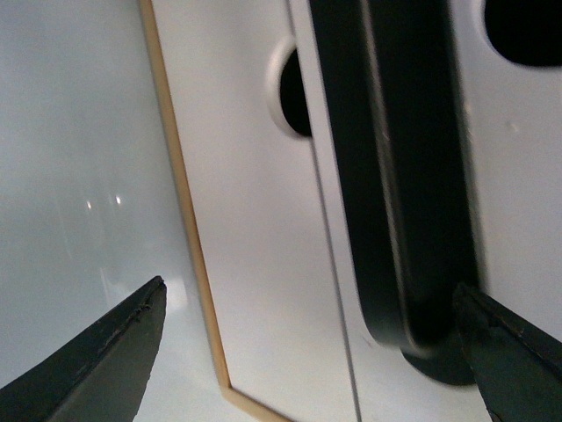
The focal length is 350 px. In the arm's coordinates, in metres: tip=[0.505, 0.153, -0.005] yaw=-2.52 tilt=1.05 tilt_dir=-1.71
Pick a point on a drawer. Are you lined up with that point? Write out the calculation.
Drawer: at (514, 141)
Where the gripper would land, going straight down: (95, 278)
Offset right in the picture ≈ 0.018 m
Offset up in the picture ≈ 0.040 m
Picture right, in the arm's axes = (cos(yaw), sin(yaw)) = (cos(-2.52), sin(-2.52)) = (-0.813, -0.582)
Picture up, in the arm's axes = (-sin(yaw), cos(yaw)) = (0.582, -0.813)
Move = offset right × picture right + offset up × picture up = 0.018 × (-0.813, -0.582) + 0.040 × (0.582, -0.813) = (0.009, -0.043) m
New position = tip + move = (0.505, 0.153) + (0.009, -0.043) = (0.514, 0.110) m
Length of the move = √(0.009² + (-0.043)²) = 0.044 m
Lined up (within 0.02 m)? 0.044 ≥ 0.02, so no
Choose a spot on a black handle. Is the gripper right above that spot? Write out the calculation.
Black handle: at (395, 175)
Where the gripper would land, going straight down: (95, 278)
Offset right in the picture ≈ -0.005 m (as if seen from straight overhead; perspective puts the point's pixel right of the landing spot)
Offset up in the picture ≈ 0.029 m
Picture right, in the arm's axes = (cos(yaw), sin(yaw)) = (cos(-2.52), sin(-2.52)) = (-0.813, -0.582)
Picture up, in the arm's axes = (-sin(yaw), cos(yaw)) = (0.582, -0.813)
Move = offset right × picture right + offset up × picture up = -0.005 × (-0.813, -0.582) + 0.029 × (0.582, -0.813) = (0.021, -0.021) m
New position = tip + move = (0.505, 0.153) + (0.021, -0.021) = (0.526, 0.132) m
Length of the move = √(0.021² + (-0.021)²) = 0.030 m
Lined up (within 0.02 m)? 0.030 ≥ 0.02, so no
